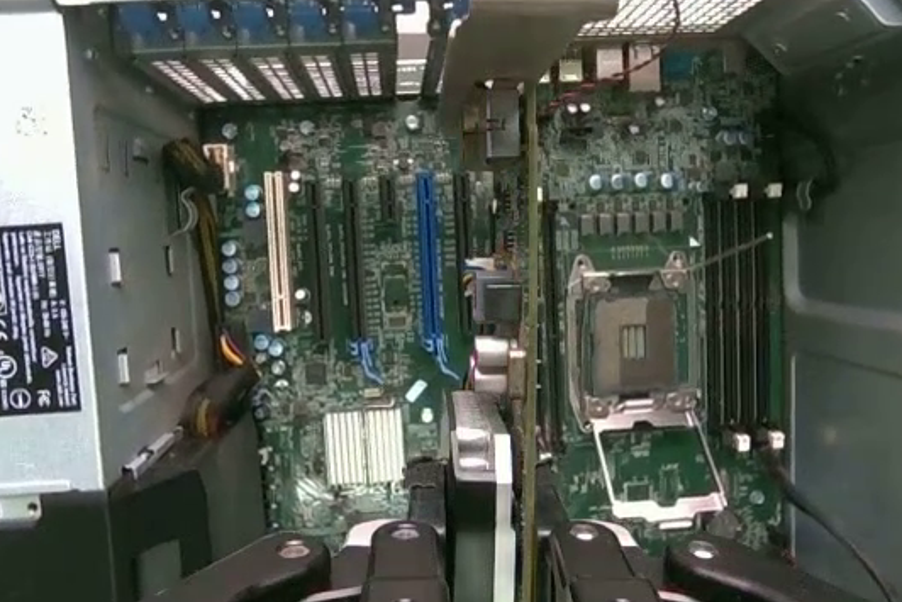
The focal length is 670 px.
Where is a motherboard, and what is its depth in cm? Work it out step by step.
Position in the image: (368, 251)
Edges: (227, 319), (778, 294)
Size in pixels = √((778 − 227)² + (319 − 294)²) = 552 px
Actual size ≈ 31.7 cm
Depth = focal length × actual size / size in pixels = 670 × 31.7 / 552 = 38.5 cm
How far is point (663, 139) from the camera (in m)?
0.381
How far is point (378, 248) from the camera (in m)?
0.374
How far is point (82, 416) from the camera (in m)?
0.227
